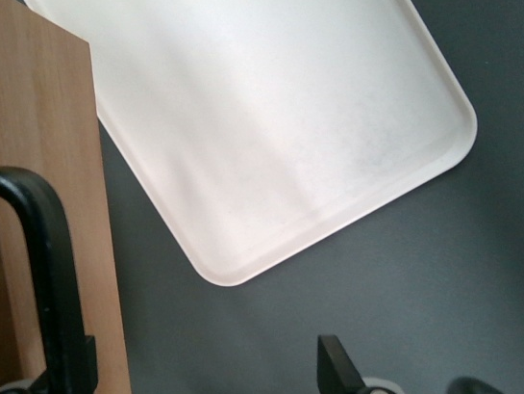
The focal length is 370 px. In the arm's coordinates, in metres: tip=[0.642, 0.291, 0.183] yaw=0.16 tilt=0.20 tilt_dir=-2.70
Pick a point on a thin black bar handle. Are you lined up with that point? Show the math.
Thin black bar handle: pixel (53, 272)
Spot straight below the gripper: (258, 233)
Offset right in the picture ≈ -0.025 m
Offset up in the picture ≈ 0.049 m (as if seen from straight overhead; perspective puts the point's pixel below the landing spot)
Picture right, in the arm's axes = (cos(yaw), sin(yaw)) = (cos(0.16), sin(0.16)) = (0.987, 0.159)
Picture up, in the arm's axes = (-sin(yaw), cos(yaw)) = (-0.159, 0.987)
Move = offset right · picture right + offset up · picture up = -0.025 · (0.987, 0.159) + 0.049 · (-0.159, 0.987) = (-0.032, 0.044) m
Goal = tip + move = (0.642, 0.291) + (-0.032, 0.044) = (0.610, 0.335) m
Distance to move = √((-0.032)² + 0.044²) = 0.054 m
Lined up (within 0.02 m)? 0.054 ≥ 0.02, so no
